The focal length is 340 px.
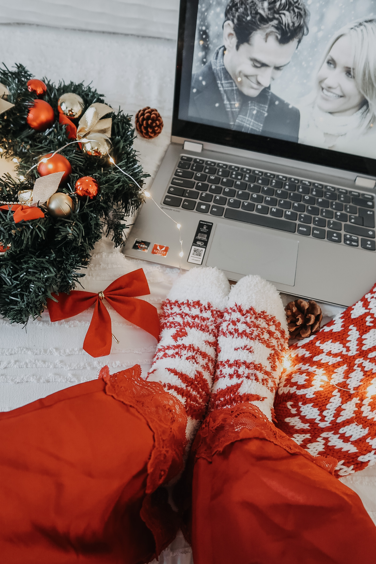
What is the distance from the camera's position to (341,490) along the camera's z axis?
13.6 inches

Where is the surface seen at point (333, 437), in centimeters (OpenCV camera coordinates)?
(23, 24, 53)

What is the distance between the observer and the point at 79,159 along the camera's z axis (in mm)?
480

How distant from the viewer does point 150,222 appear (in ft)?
1.95

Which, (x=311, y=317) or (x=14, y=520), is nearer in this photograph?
(x=14, y=520)

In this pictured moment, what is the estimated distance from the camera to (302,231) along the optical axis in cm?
60

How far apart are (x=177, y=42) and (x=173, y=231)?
1.04 feet

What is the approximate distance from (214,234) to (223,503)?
39 cm

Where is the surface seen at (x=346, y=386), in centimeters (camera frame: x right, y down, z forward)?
(24, 16, 53)

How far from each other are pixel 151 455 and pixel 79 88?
0.56m

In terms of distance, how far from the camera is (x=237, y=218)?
0.61m

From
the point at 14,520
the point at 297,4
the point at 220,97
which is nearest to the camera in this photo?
the point at 14,520

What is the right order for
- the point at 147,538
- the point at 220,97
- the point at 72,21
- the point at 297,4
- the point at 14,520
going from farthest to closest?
the point at 72,21 > the point at 220,97 > the point at 297,4 > the point at 147,538 > the point at 14,520

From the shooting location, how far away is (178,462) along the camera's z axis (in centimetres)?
42

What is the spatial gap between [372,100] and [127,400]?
24.2 inches

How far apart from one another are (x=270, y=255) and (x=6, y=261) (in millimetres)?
401

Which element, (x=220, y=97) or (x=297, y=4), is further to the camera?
(x=220, y=97)

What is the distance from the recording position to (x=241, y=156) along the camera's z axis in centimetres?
68

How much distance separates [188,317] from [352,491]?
1.06 feet

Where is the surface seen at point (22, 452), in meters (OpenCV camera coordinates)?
(-0.16, 0.16, 0.32)

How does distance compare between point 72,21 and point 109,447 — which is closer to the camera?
point 109,447

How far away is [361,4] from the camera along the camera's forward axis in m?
0.51

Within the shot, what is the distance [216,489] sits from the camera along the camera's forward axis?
1.24 feet
